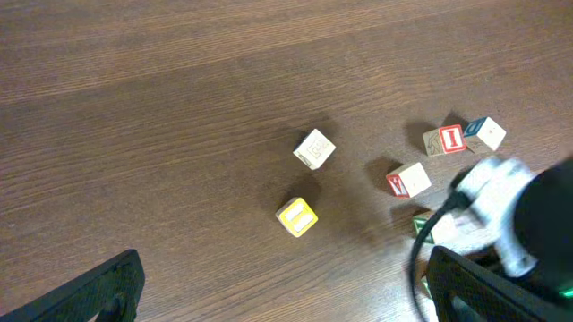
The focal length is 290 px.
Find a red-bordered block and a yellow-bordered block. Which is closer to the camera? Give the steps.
Red-bordered block: at (450, 132), depth ~ 33.4 cm
Yellow-bordered block: at (297, 217), depth ~ 29.3 cm
Depths: 29.3 < 33.4
Answer: yellow-bordered block
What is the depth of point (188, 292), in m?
0.295
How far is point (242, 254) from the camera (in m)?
0.309
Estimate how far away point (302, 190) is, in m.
0.328
